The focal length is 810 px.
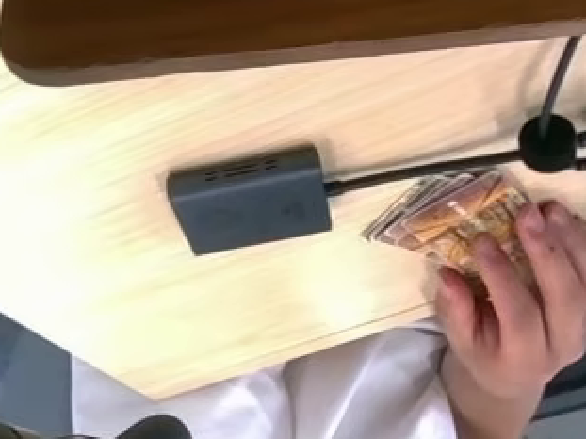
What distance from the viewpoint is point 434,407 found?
64.1 centimetres

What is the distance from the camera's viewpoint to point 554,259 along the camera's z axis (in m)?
0.425

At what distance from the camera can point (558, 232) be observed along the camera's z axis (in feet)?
1.400

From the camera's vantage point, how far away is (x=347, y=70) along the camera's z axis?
343 mm

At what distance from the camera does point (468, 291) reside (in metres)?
0.473

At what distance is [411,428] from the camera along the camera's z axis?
629mm
